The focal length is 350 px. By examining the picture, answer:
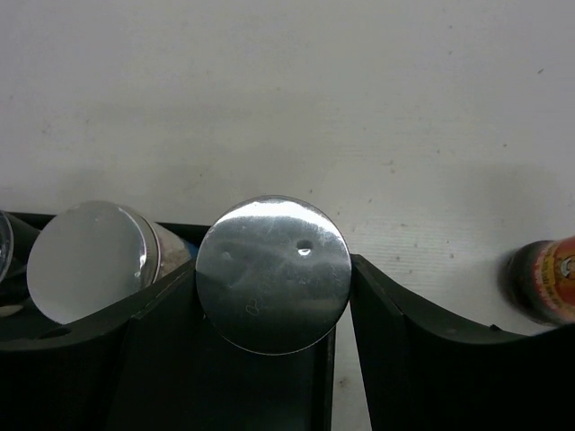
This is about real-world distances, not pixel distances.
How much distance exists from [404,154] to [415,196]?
0.041 m

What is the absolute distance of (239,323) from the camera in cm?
12.7

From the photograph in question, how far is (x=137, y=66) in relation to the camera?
36.4 cm

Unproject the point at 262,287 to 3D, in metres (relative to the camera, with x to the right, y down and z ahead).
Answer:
(-0.010, 0.025, 0.128)

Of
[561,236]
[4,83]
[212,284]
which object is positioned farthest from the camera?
[4,83]

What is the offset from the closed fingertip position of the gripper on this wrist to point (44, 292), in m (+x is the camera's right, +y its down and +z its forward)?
(-0.103, 0.013, 0.005)

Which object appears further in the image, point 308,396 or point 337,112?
point 337,112

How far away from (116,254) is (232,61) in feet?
0.884

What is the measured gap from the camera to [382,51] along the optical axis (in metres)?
0.354

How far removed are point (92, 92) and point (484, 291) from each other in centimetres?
41.5

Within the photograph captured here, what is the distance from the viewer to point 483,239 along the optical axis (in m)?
0.299

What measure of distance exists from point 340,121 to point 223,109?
0.114 meters

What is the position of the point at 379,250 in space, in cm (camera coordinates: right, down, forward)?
(7.7, 2.7, 30.1)

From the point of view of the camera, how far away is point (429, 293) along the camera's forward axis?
290mm

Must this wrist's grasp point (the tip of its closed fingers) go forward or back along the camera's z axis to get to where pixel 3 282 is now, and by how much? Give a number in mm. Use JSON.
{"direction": "forward", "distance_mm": 31}

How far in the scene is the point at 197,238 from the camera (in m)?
0.295

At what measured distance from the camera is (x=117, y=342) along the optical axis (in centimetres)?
7.2

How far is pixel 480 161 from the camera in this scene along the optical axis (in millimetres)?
318

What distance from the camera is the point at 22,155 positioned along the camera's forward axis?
344 mm

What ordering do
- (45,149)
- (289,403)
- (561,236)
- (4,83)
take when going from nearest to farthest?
(289,403), (561,236), (45,149), (4,83)

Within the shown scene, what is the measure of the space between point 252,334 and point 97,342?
0.220ft

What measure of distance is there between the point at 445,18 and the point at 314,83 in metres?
0.155

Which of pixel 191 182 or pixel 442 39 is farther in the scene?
pixel 442 39

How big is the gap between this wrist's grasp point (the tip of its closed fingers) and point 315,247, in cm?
2.6

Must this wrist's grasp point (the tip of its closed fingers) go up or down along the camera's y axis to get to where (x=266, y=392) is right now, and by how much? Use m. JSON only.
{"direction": "down", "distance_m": 0.118}

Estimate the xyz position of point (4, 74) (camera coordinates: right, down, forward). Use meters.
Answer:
(-0.303, -0.153, 0.371)

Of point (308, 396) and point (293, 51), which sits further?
point (293, 51)
